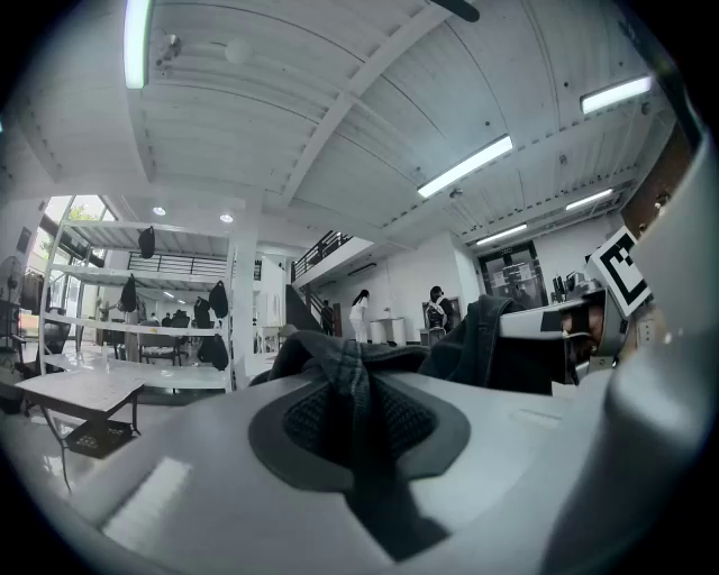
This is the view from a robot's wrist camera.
what depth is the point at <257, 166> at
[1] 333cm
[2] 163cm

[2]

Range to the point at <217, 181>?
[1] 1666cm
[2] 765cm
[3] 161cm
[4] 351cm

[3]

Is the separation between the point at <492, 227> and the camera under 200cm?
[1] No
[2] Yes

[1]

